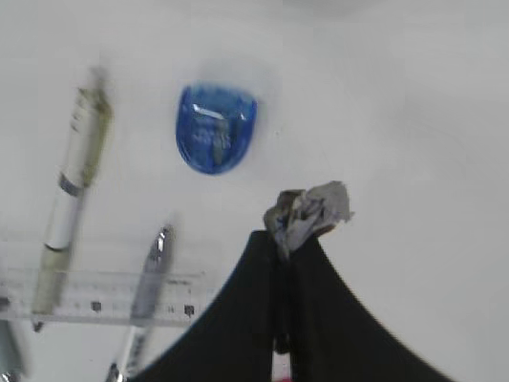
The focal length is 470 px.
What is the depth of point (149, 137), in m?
0.241
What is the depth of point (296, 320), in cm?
9.4
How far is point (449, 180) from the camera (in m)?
0.242
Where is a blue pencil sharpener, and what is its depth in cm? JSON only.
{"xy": [216, 117], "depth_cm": 21.9}
